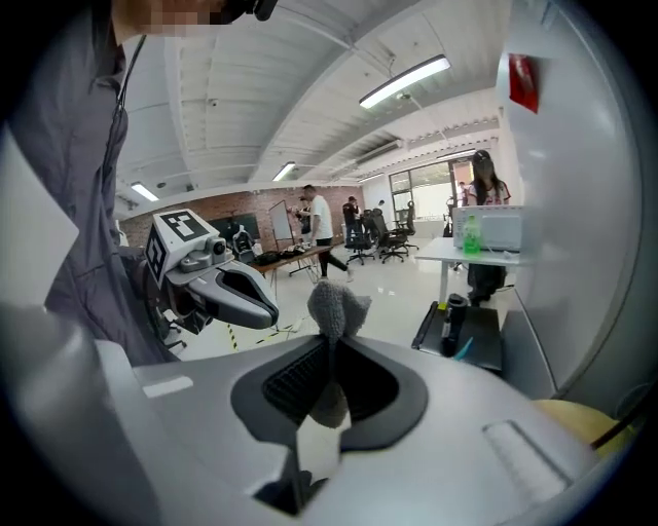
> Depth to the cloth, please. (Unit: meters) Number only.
0.10
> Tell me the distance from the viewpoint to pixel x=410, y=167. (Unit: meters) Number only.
3.76
